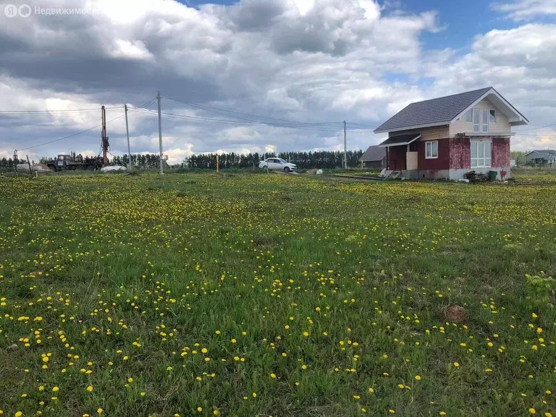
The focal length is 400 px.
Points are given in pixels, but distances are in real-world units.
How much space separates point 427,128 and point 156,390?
1408 inches

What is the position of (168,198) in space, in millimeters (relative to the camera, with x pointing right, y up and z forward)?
(-4626, 425, 16938)

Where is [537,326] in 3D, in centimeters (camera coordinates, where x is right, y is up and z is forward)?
(343, -156, 529)

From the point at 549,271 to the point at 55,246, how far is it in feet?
30.7

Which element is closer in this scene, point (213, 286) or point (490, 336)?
point (490, 336)

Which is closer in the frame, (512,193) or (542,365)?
(542,365)

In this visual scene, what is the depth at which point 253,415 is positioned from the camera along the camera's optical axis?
3521 mm

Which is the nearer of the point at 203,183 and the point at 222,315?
the point at 222,315

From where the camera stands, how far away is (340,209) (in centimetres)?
1428

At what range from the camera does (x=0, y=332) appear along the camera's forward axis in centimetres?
464

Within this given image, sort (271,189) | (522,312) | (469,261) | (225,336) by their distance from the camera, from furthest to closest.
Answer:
1. (271,189)
2. (469,261)
3. (522,312)
4. (225,336)

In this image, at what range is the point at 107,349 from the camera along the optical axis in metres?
4.36

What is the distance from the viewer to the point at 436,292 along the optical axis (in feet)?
20.1

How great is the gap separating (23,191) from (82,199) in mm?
3537

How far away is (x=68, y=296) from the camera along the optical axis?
562 centimetres

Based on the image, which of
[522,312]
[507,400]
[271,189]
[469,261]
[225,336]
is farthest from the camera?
[271,189]

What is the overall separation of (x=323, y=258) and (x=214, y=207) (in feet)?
24.6

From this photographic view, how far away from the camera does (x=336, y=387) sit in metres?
3.89

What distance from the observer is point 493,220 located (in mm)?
11984

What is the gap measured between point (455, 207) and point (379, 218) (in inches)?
191

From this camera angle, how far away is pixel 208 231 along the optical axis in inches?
400

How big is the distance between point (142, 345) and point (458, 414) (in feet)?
10.7

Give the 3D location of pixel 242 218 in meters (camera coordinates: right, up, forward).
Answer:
(-1.09, -0.29, 12.32)
